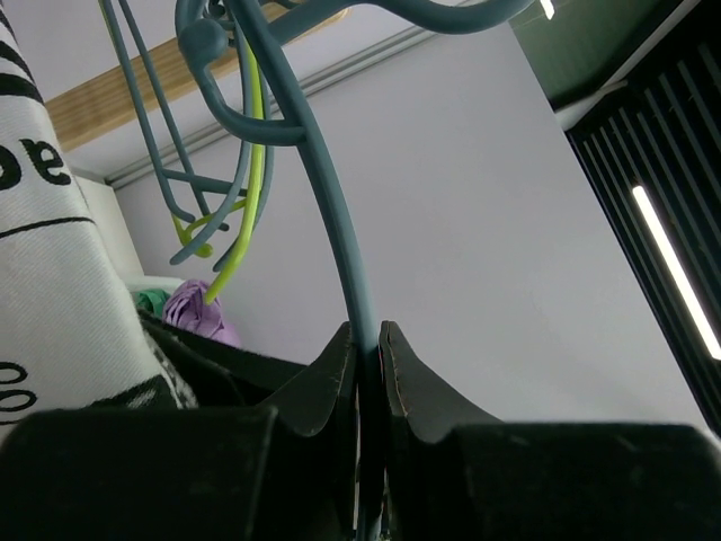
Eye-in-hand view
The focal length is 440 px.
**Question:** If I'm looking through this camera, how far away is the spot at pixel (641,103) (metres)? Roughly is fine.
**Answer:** 2.50 m

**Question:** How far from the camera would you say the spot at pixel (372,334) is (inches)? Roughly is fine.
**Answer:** 5 in

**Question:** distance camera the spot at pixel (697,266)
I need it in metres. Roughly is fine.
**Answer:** 2.42 m

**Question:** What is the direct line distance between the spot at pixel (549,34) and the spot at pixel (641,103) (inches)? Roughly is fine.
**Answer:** 42 in

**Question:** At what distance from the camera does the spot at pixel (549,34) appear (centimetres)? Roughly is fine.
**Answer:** 182 cm

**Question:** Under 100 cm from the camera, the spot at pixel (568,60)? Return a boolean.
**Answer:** false

